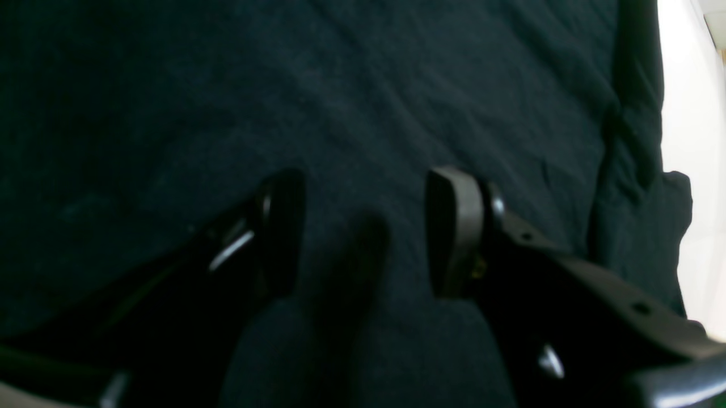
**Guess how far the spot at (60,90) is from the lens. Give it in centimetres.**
8.9 centimeters

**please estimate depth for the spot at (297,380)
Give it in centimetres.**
11.9 centimeters

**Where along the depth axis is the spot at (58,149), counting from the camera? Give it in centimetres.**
8.8 centimeters

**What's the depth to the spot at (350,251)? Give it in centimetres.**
13.1 centimeters

